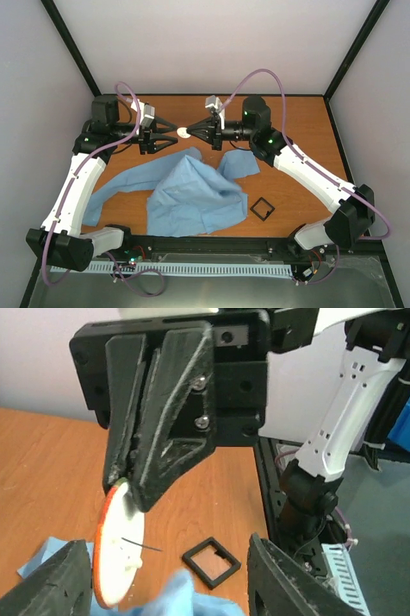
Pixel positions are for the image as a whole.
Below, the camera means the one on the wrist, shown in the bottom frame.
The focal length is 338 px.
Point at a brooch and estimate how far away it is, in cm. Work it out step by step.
Pixel: (116, 545)
Endpoints: (115, 606), (122, 478)
Span in the image = sqrt((122 - 115)^2 + (606 - 478)^2) = 128 px
Real span: about 4.0 cm
Distance from the camera = focal length * real span / span in the image = 338 * 4.0 / 128 = 10.6 cm
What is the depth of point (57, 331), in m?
0.801
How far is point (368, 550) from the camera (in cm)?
60.0
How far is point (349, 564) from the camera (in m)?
0.566
